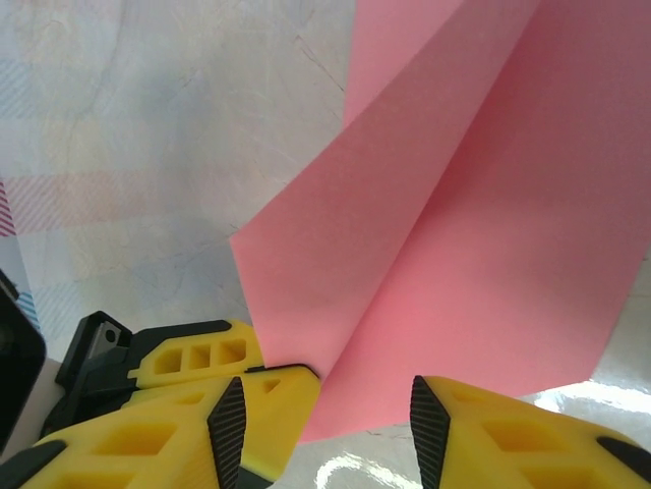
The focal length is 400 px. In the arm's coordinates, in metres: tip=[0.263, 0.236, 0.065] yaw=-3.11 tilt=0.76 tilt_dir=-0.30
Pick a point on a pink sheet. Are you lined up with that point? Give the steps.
Pink sheet: at (500, 295)
Where the gripper would land if it went straight down: (439, 321)
Error right in the picture ≈ 0.018 m
Error up in the picture ≈ 0.013 m
Picture right, in the arm's axes = (cos(yaw), sin(yaw)) = (cos(-3.11), sin(-3.11)) = (-1.000, -0.032)
Picture up, in the arm's axes = (-sin(yaw), cos(yaw)) = (0.032, -1.000)
Move = error right * picture right + error up * picture up = 0.018 * (-1.000, -0.032) + 0.013 * (0.032, -1.000) = (-0.018, -0.014) m
Goal = tip + move = (0.263, 0.236) + (-0.018, -0.014) = (0.245, 0.222) m
Length of the move = sqrt((-0.018)^2 + (-0.014)^2) = 0.023 m
Lined up (within 0.02 m)? 0.023 >= 0.02, so no
